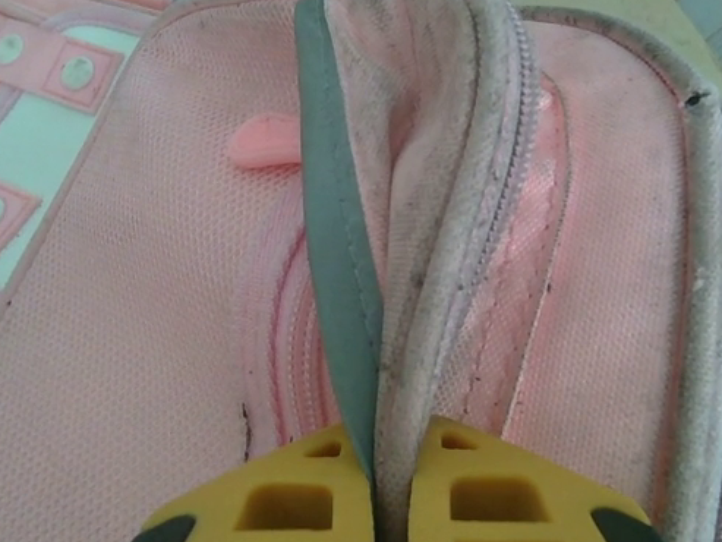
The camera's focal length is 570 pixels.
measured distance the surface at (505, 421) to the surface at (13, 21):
12 inches
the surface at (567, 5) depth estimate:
19 inches
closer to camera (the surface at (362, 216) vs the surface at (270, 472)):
the surface at (270, 472)
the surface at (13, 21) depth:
11 inches
